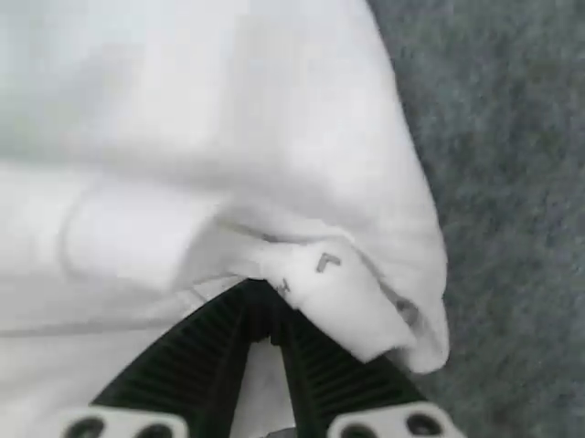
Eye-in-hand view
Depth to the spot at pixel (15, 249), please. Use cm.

~10.2 centimetres

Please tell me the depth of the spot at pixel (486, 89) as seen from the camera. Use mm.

~121 millimetres

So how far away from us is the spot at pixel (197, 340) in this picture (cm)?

~9.9 centimetres

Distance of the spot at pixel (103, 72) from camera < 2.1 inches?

no

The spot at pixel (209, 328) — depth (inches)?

~4.1 inches

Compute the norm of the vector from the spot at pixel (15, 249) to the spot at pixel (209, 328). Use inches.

~2.0 inches

